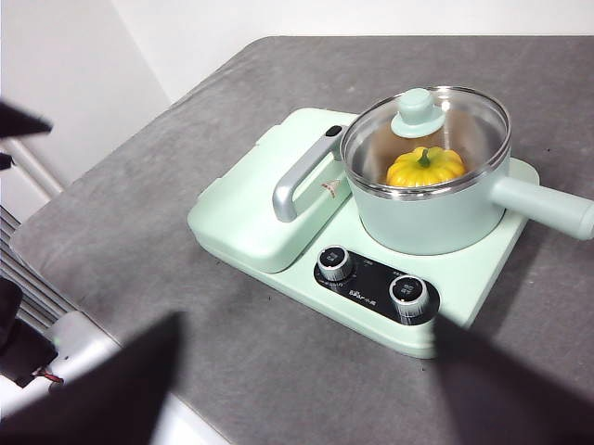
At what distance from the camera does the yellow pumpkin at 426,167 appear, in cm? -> Around 42.9cm.
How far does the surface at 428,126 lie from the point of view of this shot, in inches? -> Roughly 15.1in.
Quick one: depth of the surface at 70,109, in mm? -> I'd say 1383mm.
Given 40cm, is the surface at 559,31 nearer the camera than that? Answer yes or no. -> No
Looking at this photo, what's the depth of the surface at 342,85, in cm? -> Its depth is about 81.0cm.
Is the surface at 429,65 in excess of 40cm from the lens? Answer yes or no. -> Yes
